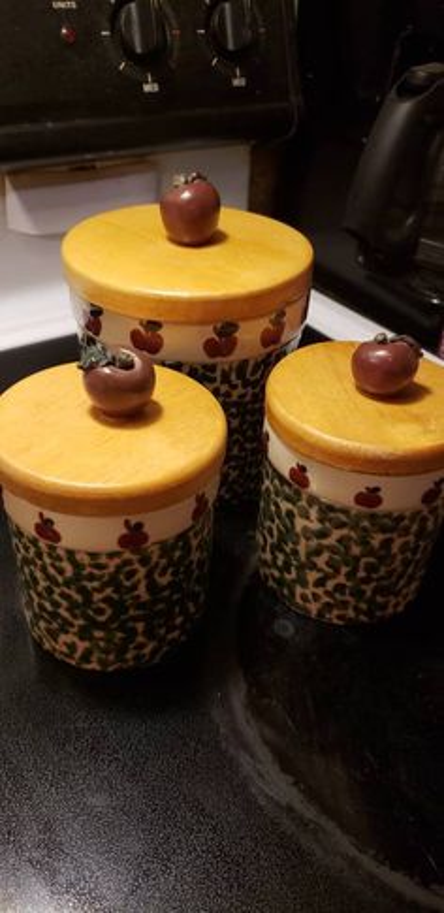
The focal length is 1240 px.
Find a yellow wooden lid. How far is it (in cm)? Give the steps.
Location: (187, 272)
Opposite edges: (64, 262), (311, 270)
Size in the image = √((311 - 64)² + (270 - 262)²) = 247 px
Physical size ≈ 16.0 cm
Depth = focal length · physical size / size in the image = 1240 · 16.0 / 247 = 80.3 cm
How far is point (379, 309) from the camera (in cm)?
97.2
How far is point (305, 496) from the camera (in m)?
0.75
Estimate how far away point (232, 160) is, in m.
1.03
